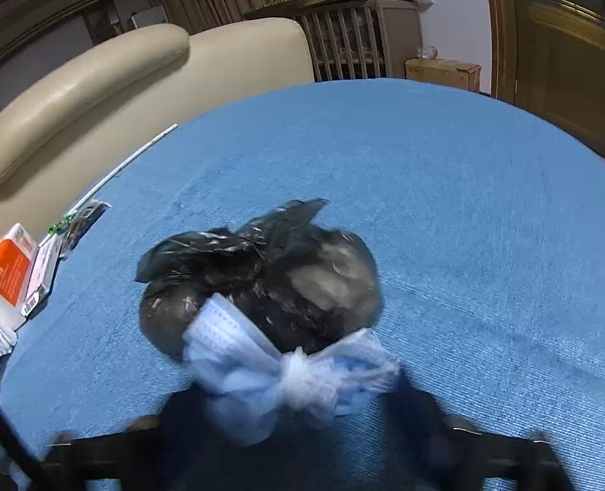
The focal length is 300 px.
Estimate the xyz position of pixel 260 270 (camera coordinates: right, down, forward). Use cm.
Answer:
(-1.4, 0.8, 9.7)

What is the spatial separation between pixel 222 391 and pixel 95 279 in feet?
0.68

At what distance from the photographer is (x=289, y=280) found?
0.09 m

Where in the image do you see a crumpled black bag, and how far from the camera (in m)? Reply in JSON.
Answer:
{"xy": [259, 274], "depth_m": 0.097}

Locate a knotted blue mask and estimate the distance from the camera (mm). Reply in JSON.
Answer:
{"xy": [289, 379], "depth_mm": 78}

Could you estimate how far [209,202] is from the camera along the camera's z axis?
24.7 cm

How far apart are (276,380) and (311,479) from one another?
0.05 m

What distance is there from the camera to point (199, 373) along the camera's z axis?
3.10 inches

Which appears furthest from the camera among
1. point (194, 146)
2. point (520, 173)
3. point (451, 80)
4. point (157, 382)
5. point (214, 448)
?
point (451, 80)

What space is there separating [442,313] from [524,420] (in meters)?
0.07

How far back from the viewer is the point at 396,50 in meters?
1.51

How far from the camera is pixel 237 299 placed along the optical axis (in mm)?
93

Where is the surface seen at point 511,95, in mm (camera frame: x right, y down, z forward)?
(1527, -1175, 1569)

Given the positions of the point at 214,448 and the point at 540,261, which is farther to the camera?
the point at 540,261

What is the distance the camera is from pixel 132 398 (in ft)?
0.41

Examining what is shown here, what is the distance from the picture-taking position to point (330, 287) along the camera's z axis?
92 millimetres

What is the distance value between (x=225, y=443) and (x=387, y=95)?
432mm

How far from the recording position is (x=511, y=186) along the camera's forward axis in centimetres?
18.6

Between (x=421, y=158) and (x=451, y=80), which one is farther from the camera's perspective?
(x=451, y=80)
